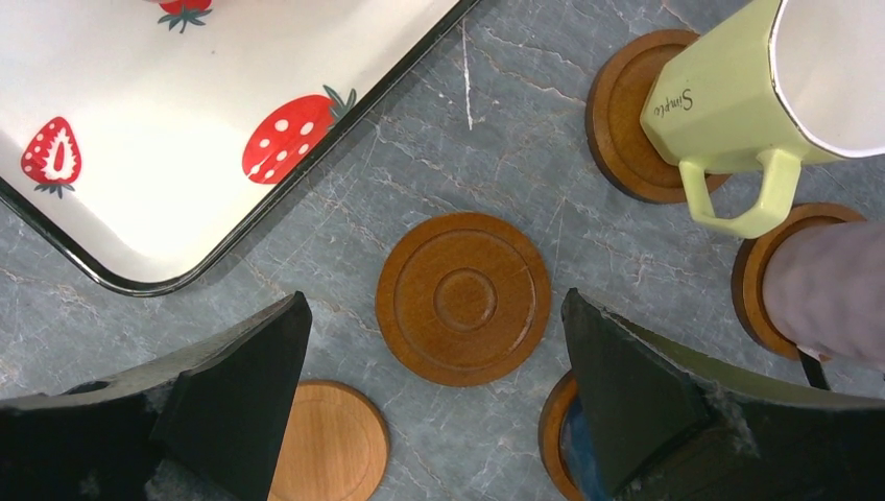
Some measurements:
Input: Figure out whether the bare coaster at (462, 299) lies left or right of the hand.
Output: I'm going with right.
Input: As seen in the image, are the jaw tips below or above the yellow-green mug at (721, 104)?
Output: In the image, the jaw tips are below the yellow-green mug at (721, 104).
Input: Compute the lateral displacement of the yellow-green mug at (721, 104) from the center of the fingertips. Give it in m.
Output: That's 0.13 meters to the right.
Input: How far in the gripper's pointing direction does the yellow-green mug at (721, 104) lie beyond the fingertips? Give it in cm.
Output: 10 centimeters from the fingertips.
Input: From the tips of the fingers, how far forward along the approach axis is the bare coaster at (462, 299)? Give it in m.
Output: 0.07 meters along the approach axis.
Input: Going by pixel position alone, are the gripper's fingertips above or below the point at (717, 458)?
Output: The gripper's fingertips appear above the point at (717, 458) in the 2D image.
